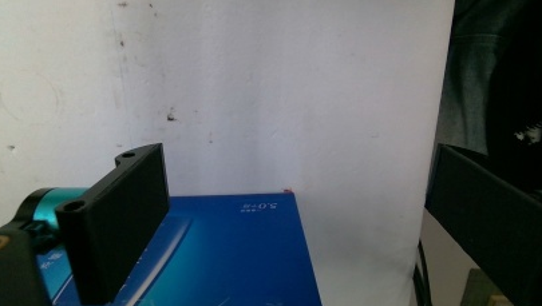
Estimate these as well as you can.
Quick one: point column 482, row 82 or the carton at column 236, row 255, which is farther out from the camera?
point column 482, row 82

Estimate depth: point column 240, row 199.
28.9 cm

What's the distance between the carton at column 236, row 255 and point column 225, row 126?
12.7 cm

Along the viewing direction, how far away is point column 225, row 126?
28.1 cm

